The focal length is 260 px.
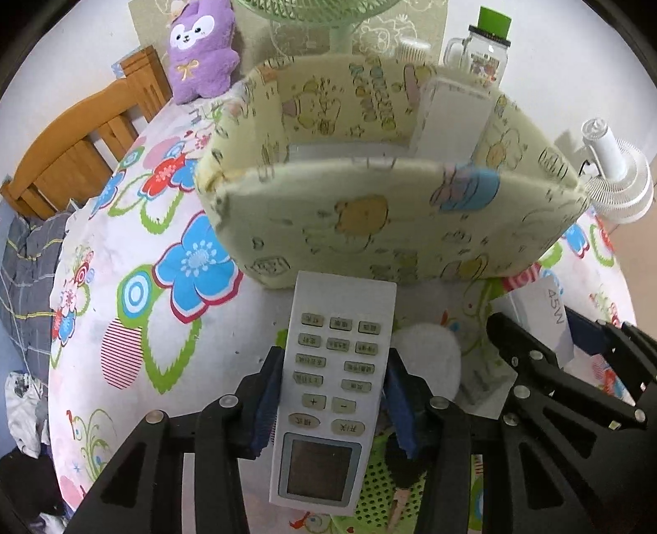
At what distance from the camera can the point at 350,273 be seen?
143mm

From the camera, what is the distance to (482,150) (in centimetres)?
17.4

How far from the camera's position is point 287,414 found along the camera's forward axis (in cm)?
9.3

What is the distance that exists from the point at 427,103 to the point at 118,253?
0.303m

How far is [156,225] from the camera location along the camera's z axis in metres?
0.202

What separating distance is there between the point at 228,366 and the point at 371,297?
0.337ft

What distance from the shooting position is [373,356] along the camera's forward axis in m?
0.098

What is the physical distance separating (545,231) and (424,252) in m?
0.075

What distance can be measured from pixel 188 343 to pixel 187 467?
0.089 meters

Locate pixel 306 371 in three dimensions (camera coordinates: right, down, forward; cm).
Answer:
(-0.9, 4.3, 9.8)

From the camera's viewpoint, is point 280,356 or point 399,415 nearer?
point 399,415

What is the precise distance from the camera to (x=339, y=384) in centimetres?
9.6

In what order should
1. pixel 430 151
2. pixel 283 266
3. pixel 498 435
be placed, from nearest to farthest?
pixel 498 435 < pixel 283 266 < pixel 430 151

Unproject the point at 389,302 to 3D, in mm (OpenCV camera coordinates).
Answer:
(25, 15, 104)

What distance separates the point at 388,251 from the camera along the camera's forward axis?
0.393ft

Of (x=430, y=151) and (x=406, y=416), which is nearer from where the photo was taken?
(x=406, y=416)

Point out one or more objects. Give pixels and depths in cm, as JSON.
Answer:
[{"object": "remote control", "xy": [334, 391], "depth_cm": 9.5}, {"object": "fabric storage box", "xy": [395, 221], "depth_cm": 9.6}, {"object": "flowered tablecloth", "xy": [133, 287], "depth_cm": 17.2}]

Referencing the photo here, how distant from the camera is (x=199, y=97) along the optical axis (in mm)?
347
